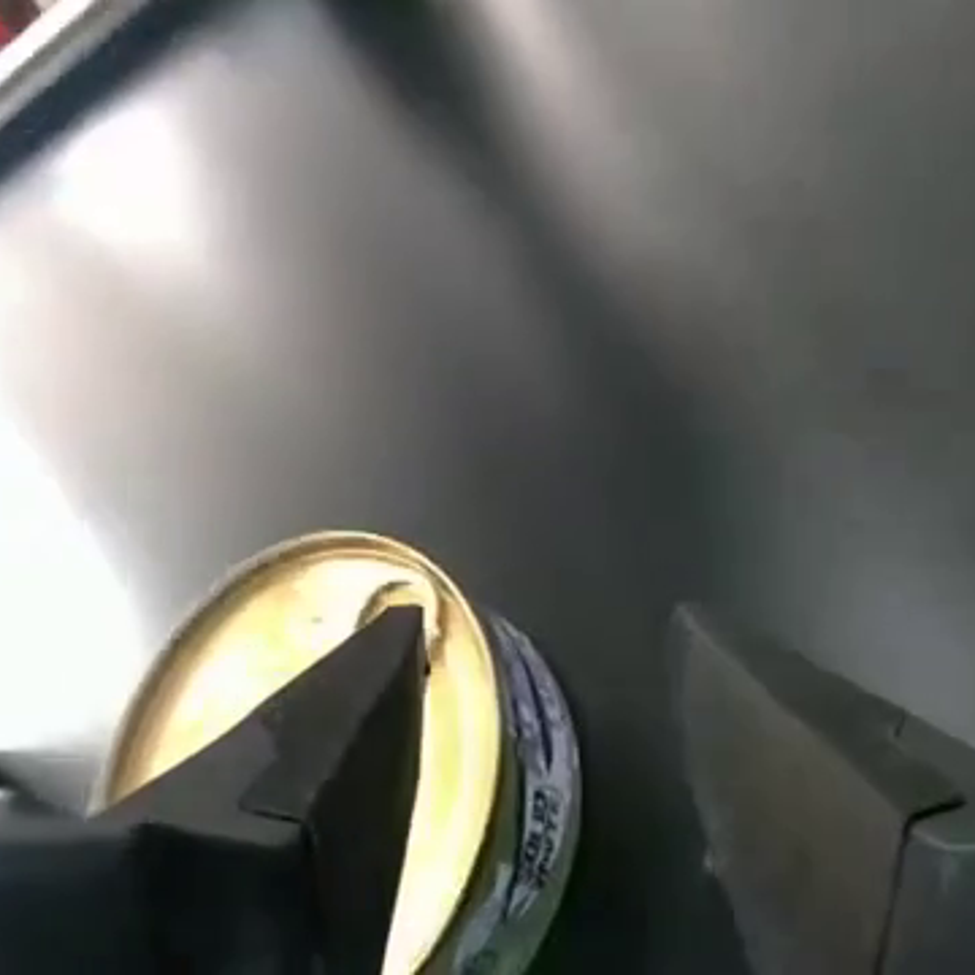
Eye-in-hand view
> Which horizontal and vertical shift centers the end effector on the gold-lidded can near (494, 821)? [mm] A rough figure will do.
8 mm to the left, 29 mm down
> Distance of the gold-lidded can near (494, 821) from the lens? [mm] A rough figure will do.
122 mm
